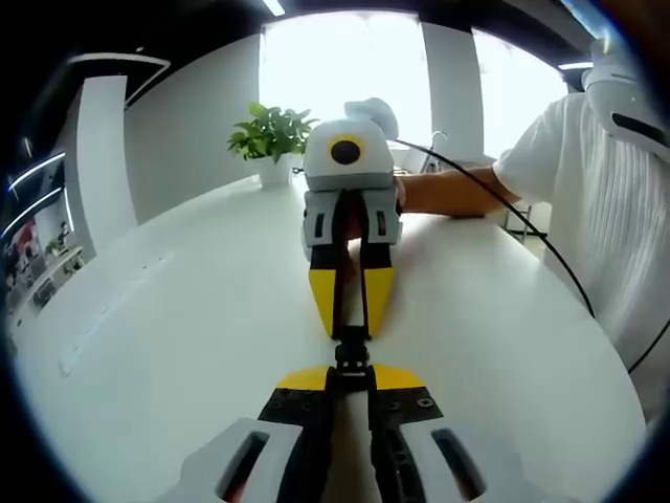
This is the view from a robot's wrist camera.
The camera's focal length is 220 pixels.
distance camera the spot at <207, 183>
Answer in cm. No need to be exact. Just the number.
191
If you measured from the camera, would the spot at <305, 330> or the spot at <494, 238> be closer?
spot at <305, 330>
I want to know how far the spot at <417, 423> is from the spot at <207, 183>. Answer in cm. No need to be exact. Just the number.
252
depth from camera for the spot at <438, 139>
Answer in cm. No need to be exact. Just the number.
183
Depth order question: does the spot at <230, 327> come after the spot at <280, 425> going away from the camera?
Yes
